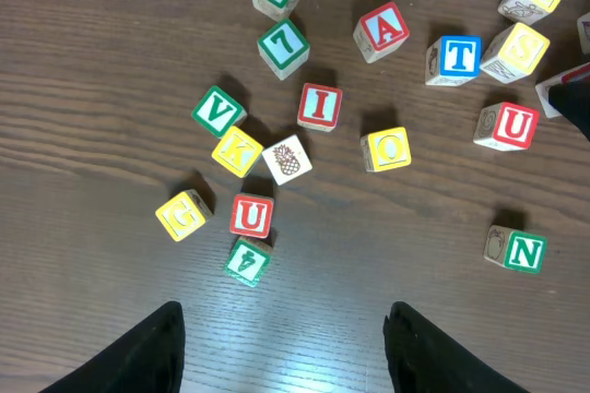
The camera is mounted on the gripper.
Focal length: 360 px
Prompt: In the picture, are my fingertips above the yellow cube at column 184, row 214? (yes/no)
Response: no

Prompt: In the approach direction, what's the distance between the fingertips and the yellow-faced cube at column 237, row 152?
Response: 8 inches

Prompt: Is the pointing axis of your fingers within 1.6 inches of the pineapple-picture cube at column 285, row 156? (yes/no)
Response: yes

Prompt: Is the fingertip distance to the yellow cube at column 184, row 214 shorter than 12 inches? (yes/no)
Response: yes

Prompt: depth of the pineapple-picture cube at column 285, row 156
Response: 11 inches

